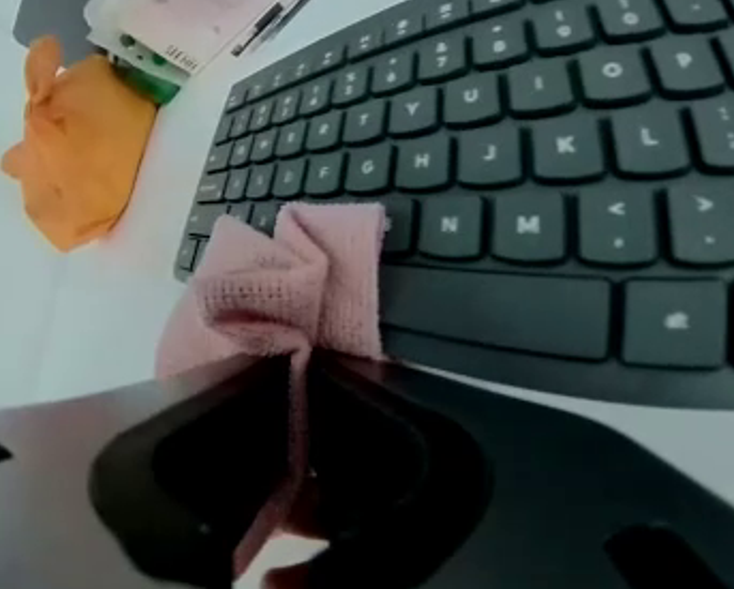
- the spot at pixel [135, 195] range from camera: 29 cm
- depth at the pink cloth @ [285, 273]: 11 cm
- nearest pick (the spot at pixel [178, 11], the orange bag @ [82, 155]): the spot at pixel [178, 11]
